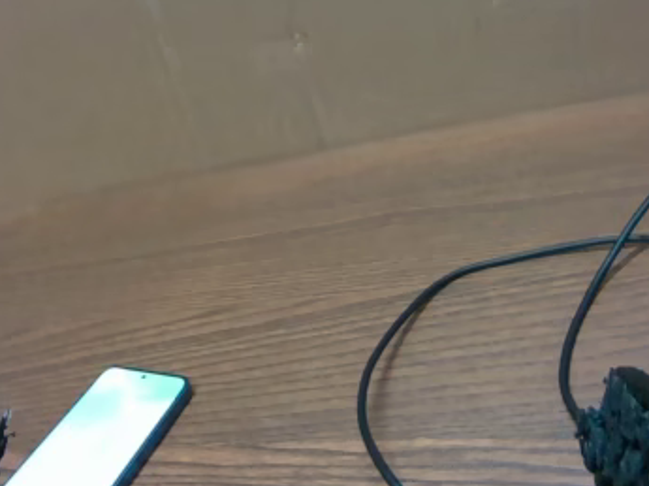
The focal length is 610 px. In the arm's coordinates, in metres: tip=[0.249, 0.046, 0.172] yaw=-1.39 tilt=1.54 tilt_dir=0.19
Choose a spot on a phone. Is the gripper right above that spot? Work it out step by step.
Phone: pixel (72, 479)
Where the gripper would land: below the image
Gap right in the image ≈ -0.187 m
Gap up in the image ≈ 0.151 m
Image right, in the arm's axes = (cos(yaw), sin(yaw)) = (cos(-1.39), sin(-1.39)) = (0.180, -0.984)
Image up, in the arm's axes = (-sin(yaw), cos(yaw)) = (0.984, 0.180)
Move = gap right × image right + gap up × image up = -0.187 × (0.180, -0.984) + 0.151 × (0.984, 0.180) = (0.115, 0.211) m
Goal = tip + move = (0.249, 0.046) + (0.115, 0.211) = (0.364, 0.257) m
Distance to move = √(0.115² + 0.211²) = 0.240 m
Lined up (within 0.02 m)? 0.240 ≥ 0.02, so no
